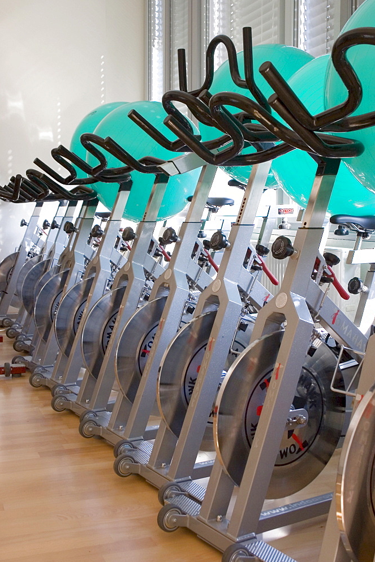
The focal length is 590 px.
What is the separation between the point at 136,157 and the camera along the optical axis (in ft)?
10.3

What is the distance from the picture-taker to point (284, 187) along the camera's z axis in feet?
7.44

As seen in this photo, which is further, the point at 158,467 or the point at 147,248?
the point at 147,248

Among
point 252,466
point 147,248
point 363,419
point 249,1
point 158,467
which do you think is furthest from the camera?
point 249,1

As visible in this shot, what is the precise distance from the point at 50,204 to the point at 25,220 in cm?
53

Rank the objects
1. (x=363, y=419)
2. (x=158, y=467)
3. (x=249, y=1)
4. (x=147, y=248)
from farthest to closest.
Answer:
(x=249, y=1), (x=147, y=248), (x=158, y=467), (x=363, y=419)

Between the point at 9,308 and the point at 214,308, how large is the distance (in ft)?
17.6

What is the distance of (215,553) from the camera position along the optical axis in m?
1.95

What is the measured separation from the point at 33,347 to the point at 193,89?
321cm

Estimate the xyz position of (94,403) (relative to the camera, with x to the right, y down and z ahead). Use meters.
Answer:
(-0.49, 0.64, 3.10)

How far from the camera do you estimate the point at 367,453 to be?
4.69 ft

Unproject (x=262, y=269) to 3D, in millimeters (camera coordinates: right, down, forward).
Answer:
(339, -51, 2650)

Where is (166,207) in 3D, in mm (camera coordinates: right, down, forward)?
(-121, -412, 3320)

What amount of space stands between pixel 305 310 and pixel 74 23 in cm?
677

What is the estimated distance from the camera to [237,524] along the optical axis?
1.84 metres

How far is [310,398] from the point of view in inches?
83.6

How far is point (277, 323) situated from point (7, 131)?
613cm

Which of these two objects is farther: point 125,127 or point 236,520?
point 125,127

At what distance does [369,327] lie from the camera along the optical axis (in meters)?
2.55

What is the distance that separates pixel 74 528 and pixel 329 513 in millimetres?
1050

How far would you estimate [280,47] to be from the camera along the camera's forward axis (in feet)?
7.89

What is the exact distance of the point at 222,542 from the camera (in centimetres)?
189

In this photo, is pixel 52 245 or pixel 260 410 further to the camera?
pixel 52 245
